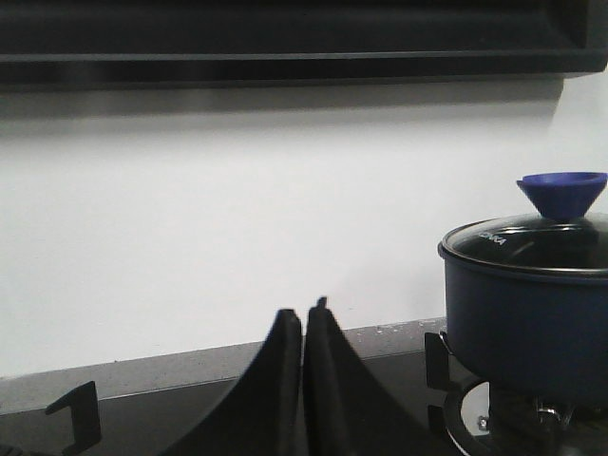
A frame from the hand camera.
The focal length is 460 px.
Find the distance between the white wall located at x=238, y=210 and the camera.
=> Approximately 22.1 inches.
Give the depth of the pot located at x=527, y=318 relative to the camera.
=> Approximately 11.5 inches.
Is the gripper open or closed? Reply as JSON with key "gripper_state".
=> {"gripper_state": "closed"}
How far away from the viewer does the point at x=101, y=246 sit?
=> Approximately 21.0 inches.
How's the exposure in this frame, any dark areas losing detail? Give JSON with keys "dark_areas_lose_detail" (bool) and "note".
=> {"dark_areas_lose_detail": true, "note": "black surfaces are very dark against a bright wall"}
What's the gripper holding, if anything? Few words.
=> Nothing visible
